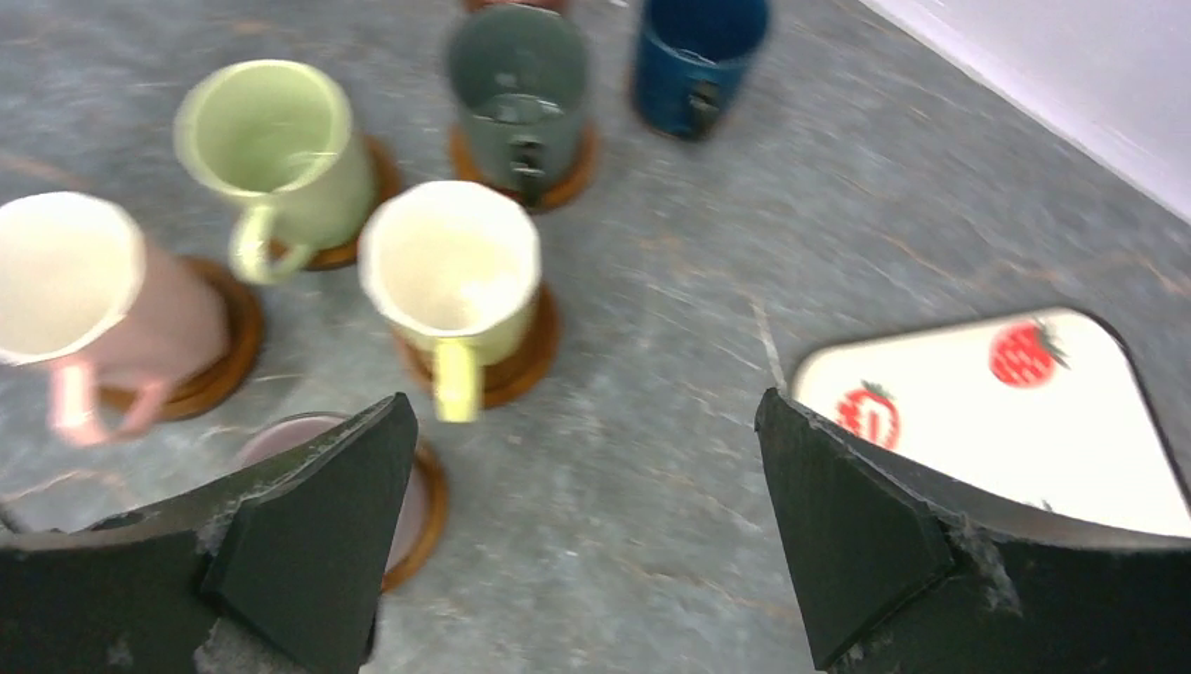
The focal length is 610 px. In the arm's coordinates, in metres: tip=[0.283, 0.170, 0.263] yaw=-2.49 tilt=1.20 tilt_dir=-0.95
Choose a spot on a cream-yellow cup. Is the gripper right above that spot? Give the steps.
Cream-yellow cup: at (450, 274)
Spot straight below the gripper: (555, 484)
Offset right in the picture ≈ -0.057 m
Offset up in the picture ≈ 0.091 m
Picture right, in the arm's axes = (cos(yaw), sin(yaw)) = (cos(-2.49), sin(-2.49)) = (-0.795, -0.606)
Picture up, in the arm's axes = (-sin(yaw), cos(yaw)) = (0.606, -0.795)
Move = offset right · picture right + offset up · picture up = -0.057 · (-0.795, -0.606) + 0.091 · (0.606, -0.795) = (0.100, -0.038) m
New position = tip + move = (0.283, 0.170) + (0.100, -0.038) = (0.383, 0.132) m
Distance to move = √(0.100² + (-0.038)²) = 0.107 m
Lined up (within 0.02 m)? 0.107 ≥ 0.02, so no
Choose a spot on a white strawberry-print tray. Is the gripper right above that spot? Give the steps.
White strawberry-print tray: at (1013, 409)
Spot straight below the gripper: (555, 484)
Offset right in the picture ≈ 0.324 m
Offset up in the picture ≈ 0.054 m
Picture right, in the arm's axes = (cos(yaw), sin(yaw)) = (cos(-2.49), sin(-2.49)) = (-0.795, -0.606)
Picture up, in the arm's axes = (-sin(yaw), cos(yaw)) = (0.606, -0.795)
Move = offset right · picture right + offset up · picture up = 0.324 · (-0.795, -0.606) + 0.054 · (0.606, -0.795) = (-0.225, -0.239) m
New position = tip + move = (0.283, 0.170) + (-0.225, -0.239) = (0.058, -0.069) m
Distance to move = √((-0.225)² + (-0.239)²) = 0.328 m
Lined up (within 0.02 m)? 0.328 ≥ 0.02, so no
